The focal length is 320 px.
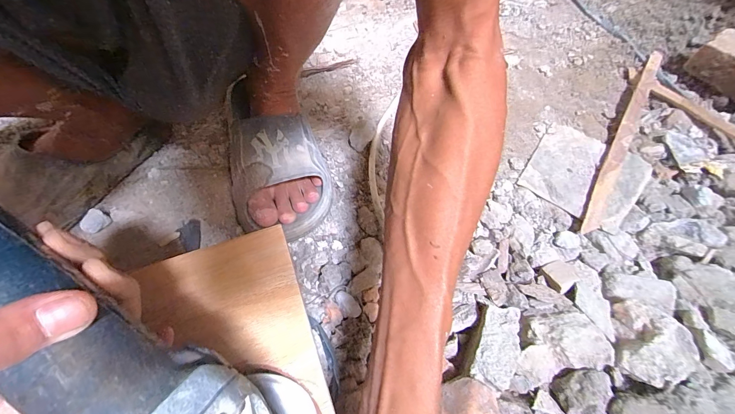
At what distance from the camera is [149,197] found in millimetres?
433

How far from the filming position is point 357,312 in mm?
344

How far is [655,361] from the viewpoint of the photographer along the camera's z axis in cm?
30.5

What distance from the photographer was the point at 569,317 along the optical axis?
338mm

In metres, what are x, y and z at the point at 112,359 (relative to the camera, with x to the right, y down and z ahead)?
(-0.119, 0.071, 0.148)

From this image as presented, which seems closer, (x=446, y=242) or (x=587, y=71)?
(x=446, y=242)

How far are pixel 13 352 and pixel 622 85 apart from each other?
0.81 metres

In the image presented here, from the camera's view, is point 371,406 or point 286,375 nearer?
point 371,406

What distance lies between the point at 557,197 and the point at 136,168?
0.60 meters

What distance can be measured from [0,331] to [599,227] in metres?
0.54

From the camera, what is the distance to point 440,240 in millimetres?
202

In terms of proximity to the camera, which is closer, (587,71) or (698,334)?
(698,334)

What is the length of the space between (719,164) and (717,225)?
11.1cm

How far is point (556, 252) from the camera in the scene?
0.39 metres

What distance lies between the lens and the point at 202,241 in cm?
39.3

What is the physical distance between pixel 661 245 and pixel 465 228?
0.38 meters

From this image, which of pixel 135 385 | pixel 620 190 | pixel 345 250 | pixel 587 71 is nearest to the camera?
pixel 135 385

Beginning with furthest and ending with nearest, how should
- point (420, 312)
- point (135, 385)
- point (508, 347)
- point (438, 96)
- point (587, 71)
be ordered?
point (587, 71), point (508, 347), point (438, 96), point (420, 312), point (135, 385)

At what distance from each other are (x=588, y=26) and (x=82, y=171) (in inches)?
37.00

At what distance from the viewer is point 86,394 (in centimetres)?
13.8

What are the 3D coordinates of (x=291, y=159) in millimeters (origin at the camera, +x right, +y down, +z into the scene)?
(-97, -59, 400)

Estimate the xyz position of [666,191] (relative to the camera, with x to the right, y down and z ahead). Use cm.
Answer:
(43.5, -2.2, 45.9)

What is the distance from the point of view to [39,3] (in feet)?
0.69
